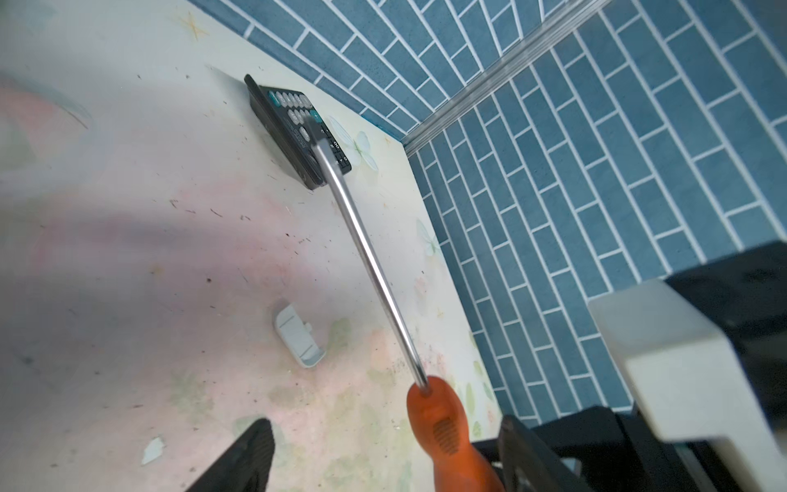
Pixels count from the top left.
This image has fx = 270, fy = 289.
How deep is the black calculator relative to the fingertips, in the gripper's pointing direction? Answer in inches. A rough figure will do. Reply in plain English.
12 inches.
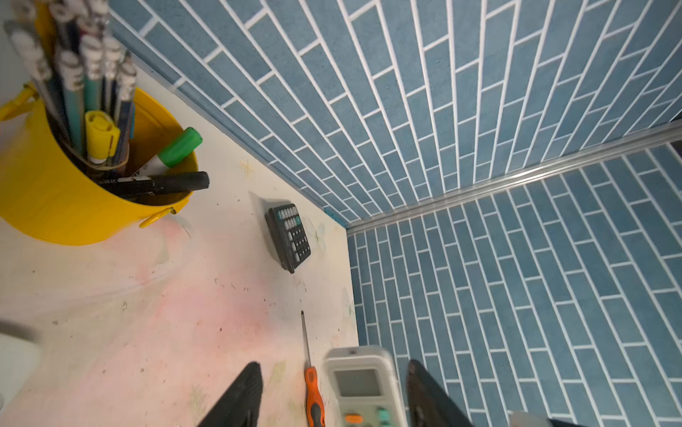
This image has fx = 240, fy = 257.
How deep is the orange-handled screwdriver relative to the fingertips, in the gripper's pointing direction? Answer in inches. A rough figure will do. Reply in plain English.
8 inches.
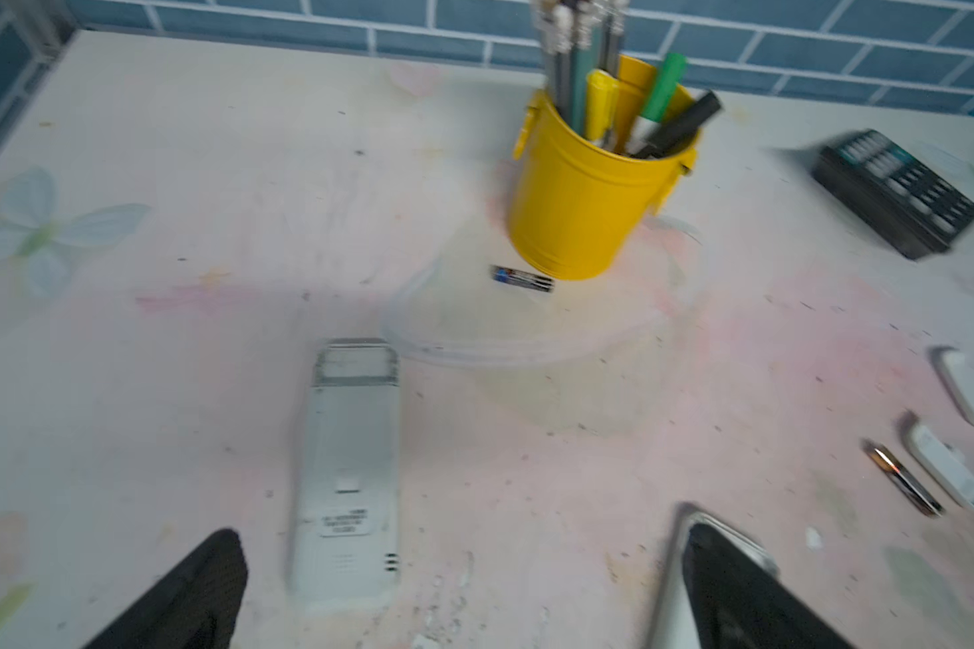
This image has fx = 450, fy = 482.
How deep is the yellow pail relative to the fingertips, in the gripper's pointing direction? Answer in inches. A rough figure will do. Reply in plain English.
8 inches.
